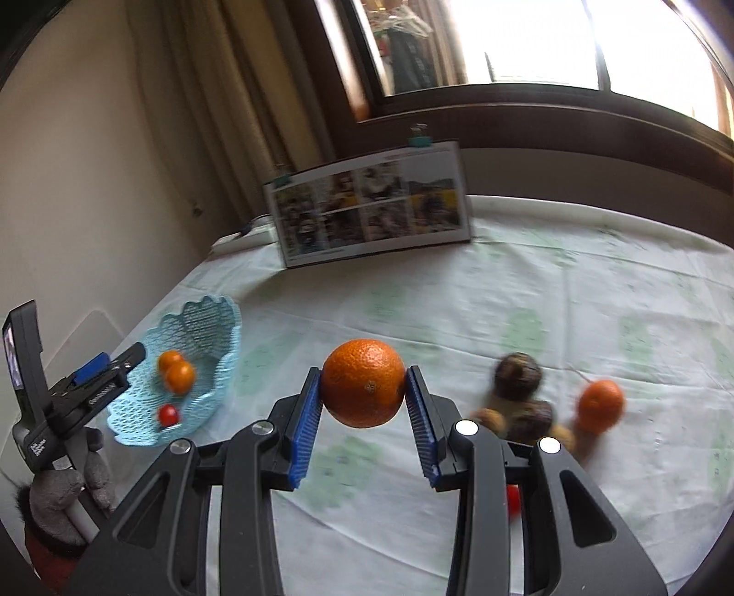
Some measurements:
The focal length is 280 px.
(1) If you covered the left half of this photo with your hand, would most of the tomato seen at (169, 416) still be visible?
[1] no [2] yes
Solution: 1
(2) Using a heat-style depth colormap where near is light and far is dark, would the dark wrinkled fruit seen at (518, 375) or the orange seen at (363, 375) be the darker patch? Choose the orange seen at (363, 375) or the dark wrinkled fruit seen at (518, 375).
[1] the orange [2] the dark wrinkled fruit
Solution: 2
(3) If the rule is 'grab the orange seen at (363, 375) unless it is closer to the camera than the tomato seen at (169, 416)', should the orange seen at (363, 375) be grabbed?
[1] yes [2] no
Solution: 2
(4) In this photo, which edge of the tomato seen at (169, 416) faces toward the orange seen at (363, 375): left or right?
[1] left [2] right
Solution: 2
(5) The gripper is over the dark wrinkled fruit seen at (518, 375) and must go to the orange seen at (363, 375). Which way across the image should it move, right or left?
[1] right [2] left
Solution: 2
